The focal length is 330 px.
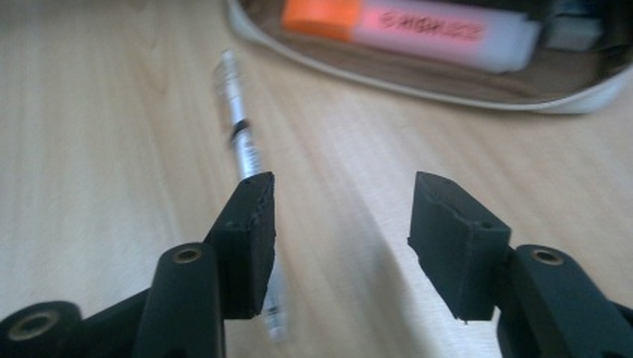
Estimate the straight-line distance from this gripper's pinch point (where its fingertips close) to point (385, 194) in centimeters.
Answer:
3.8

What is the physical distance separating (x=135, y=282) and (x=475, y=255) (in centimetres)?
13.1

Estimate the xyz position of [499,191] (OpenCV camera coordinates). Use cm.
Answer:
(7.9, 0.6, 14.0)

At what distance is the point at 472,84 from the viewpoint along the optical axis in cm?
15.2

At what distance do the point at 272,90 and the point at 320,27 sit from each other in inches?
1.60

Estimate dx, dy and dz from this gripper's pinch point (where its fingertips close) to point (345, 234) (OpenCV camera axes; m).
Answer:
(0.004, 0.017, 0.025)

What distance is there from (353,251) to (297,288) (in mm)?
27

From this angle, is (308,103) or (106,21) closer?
(308,103)

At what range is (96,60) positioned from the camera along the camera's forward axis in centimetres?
19.6

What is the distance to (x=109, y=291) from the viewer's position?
135 mm

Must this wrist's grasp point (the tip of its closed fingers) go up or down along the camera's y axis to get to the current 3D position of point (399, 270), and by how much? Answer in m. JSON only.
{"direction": "down", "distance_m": 0.030}

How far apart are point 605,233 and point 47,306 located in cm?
17.8

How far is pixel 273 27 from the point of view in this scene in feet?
0.583

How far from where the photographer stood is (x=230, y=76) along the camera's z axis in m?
0.179

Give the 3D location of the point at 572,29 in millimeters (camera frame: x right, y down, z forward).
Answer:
(120, -70, 151)

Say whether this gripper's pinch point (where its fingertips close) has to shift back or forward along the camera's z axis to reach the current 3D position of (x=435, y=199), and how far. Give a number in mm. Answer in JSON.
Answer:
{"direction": "back", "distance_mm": 29}

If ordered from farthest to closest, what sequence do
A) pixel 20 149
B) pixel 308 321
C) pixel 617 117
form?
pixel 20 149 → pixel 617 117 → pixel 308 321

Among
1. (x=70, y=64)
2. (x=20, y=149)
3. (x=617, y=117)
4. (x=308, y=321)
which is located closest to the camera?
(x=308, y=321)

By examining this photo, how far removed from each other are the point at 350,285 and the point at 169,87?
144 millimetres

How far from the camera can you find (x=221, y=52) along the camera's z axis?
0.190 m

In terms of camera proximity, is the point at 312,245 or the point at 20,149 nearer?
the point at 312,245

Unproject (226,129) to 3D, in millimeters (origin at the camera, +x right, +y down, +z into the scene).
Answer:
(-46, -25, 165)

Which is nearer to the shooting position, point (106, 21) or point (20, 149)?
point (20, 149)

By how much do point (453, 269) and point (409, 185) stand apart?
0.070 meters

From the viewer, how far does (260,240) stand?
0.079m

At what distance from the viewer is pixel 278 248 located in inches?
5.39

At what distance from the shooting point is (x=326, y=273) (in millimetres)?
131
